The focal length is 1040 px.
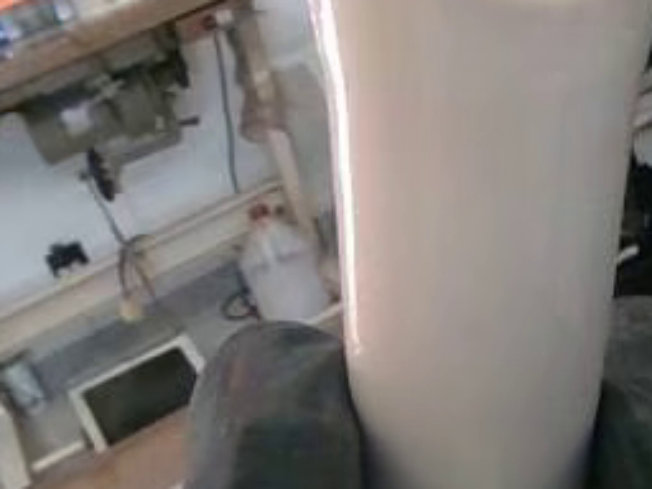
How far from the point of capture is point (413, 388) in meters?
0.08

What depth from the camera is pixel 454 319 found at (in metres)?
0.07

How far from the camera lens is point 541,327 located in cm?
7.4

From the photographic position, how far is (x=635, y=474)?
0.244ft

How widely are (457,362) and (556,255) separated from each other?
1.1 centimetres

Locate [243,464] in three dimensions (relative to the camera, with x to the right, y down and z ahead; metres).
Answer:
(-0.006, 0.015, 0.072)

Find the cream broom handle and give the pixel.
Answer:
(487,212)

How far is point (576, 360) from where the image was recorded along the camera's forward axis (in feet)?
0.25

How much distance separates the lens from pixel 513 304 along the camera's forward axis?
0.07m

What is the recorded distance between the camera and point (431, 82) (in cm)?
6.7

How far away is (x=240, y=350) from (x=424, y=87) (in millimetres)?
33

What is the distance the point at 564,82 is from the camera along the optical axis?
0.07m

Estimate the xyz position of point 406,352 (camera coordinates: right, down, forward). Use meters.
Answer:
(0.006, 0.008, 0.077)
